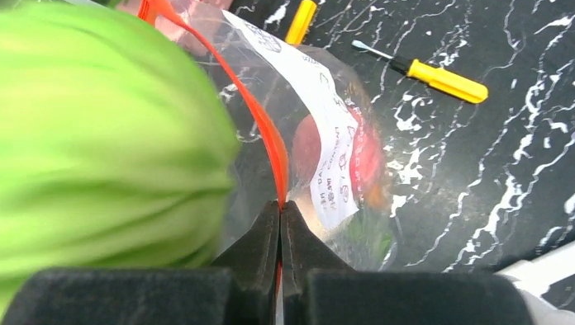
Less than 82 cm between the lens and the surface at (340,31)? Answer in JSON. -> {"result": true}
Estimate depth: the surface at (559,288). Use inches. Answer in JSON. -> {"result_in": 14.1}
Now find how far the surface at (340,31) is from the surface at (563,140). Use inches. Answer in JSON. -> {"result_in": 10.1}
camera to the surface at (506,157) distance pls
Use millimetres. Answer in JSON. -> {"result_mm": 371}
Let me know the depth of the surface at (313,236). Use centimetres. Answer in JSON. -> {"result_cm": 10.4}
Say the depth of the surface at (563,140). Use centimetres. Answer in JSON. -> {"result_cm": 36.4}
